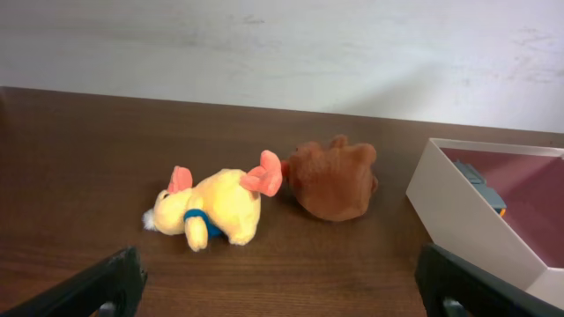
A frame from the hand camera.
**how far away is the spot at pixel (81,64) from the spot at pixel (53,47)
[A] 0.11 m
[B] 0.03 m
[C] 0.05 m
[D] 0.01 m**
C

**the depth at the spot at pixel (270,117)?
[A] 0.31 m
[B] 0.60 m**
B

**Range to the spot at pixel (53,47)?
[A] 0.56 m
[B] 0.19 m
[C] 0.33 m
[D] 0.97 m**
A

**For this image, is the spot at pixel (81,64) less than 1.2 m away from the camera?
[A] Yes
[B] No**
A

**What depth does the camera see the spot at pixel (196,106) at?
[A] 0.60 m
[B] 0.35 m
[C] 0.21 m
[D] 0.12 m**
A

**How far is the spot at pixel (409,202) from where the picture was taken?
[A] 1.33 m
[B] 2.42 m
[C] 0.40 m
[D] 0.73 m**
C

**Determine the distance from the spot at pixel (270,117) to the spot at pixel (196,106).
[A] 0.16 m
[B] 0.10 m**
A

